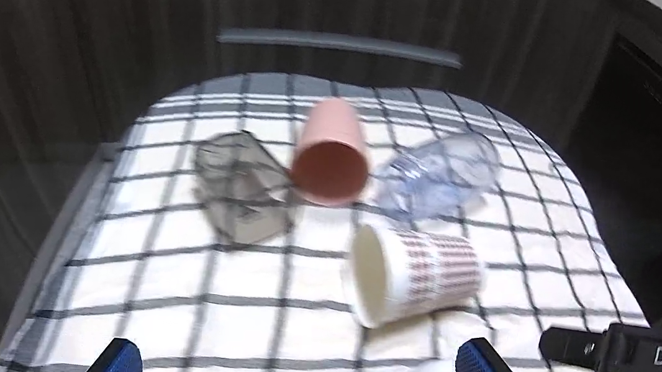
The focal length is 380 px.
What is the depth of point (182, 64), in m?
0.860
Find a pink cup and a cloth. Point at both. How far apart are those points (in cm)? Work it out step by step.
Pink cup: pixel (331, 163), depth ~ 33.5 cm
Cloth: pixel (210, 371), depth ~ 24.6 cm
Difference in the image plane ~ 18.2 cm
Depth difference = 33.5 - 24.6 = 8.9 cm
Distance = sqrt(difference in the image plane**2 + depth difference**2) = sqrt(18.2**2 + 8.9**2) = 20.3 cm
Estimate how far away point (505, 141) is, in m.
0.468
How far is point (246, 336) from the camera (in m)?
0.267
